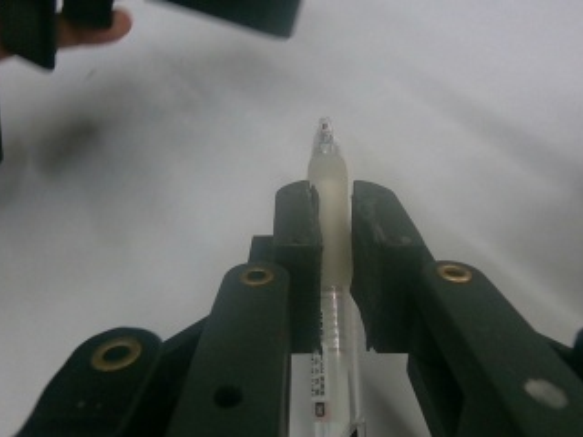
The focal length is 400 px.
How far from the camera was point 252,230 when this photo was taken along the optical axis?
0.479 feet

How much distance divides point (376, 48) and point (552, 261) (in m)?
0.129

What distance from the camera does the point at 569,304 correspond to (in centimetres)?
11.1

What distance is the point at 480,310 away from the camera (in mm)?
61

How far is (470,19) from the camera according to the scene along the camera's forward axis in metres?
0.194

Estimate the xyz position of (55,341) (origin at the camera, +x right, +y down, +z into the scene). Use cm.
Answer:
(-8.0, 4.2, 13.6)

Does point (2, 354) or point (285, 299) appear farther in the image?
point (2, 354)

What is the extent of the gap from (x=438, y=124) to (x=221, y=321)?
13.2 cm

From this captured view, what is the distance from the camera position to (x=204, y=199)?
15.9 cm

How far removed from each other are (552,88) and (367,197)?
11.8 centimetres

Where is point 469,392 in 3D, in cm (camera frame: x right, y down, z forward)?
(2.4, 2.4, 5.3)

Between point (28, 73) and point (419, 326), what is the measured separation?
0.268 metres

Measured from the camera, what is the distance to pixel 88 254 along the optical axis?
155 millimetres

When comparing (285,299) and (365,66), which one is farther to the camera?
(365,66)

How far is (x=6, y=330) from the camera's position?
0.143 metres

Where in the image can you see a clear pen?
(332, 192)

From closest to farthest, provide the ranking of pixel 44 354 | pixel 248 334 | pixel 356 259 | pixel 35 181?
1. pixel 248 334
2. pixel 356 259
3. pixel 44 354
4. pixel 35 181

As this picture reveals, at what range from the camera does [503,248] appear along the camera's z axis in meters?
0.124
